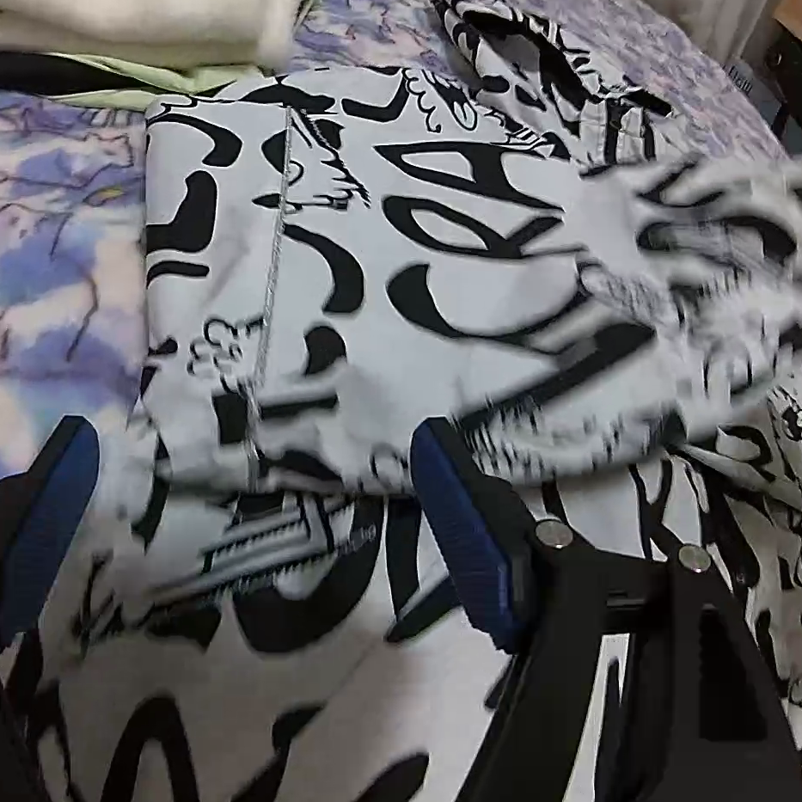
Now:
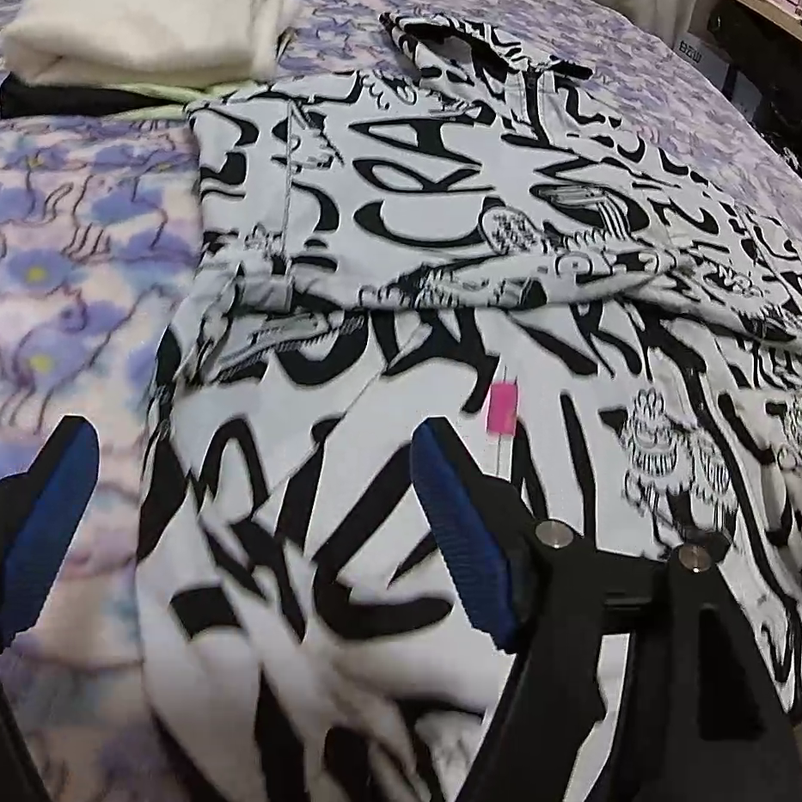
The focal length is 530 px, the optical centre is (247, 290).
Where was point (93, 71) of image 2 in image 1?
[40, 33]
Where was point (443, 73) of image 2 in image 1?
[510, 88]
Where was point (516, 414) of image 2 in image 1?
hidden
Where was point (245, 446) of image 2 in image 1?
[172, 736]
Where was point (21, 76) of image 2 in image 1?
out of view
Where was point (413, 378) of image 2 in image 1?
[424, 640]
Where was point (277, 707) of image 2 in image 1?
out of view
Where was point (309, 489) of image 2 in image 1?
[252, 801]
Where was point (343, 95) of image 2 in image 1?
[381, 104]
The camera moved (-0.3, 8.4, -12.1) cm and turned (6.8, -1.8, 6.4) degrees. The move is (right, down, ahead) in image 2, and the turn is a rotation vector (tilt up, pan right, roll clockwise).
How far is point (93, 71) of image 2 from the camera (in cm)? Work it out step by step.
Same point in image 1: (40, 33)
Lens distortion: too large to triangulate
Estimated depth ≈ 45.3 cm
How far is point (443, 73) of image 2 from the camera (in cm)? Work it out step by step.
Same point in image 1: (510, 88)
Lens distortion: too large to triangulate
Estimated depth ≈ 48.4 cm
